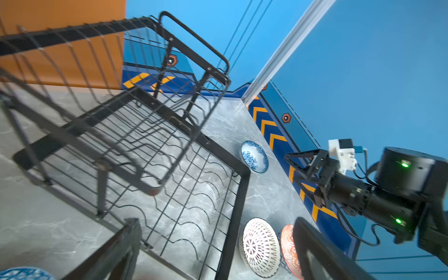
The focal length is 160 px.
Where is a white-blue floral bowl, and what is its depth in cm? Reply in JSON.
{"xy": [252, 155], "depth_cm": 59.3}
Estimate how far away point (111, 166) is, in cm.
13.7
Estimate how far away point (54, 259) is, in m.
0.252
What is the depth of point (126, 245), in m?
0.076
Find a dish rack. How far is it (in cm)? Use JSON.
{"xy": [131, 148], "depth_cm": 40.4}
